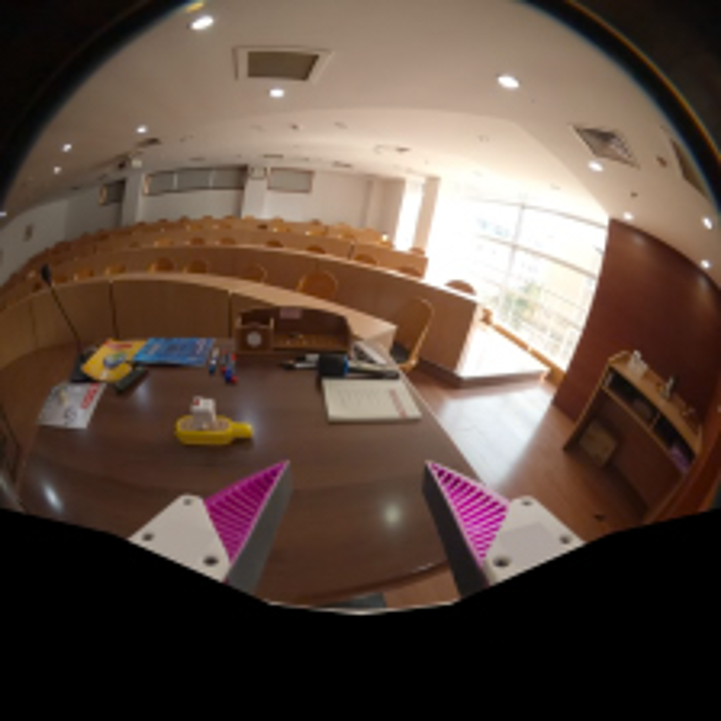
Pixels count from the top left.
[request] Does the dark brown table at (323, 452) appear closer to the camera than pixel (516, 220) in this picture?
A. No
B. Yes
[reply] B. Yes
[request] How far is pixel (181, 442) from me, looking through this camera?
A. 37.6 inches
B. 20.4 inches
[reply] B. 20.4 inches
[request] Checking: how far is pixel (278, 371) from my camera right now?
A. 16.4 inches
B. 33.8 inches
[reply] B. 33.8 inches
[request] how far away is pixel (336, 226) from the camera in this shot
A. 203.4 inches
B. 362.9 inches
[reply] A. 203.4 inches
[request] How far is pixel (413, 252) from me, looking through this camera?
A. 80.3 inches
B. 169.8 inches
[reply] B. 169.8 inches
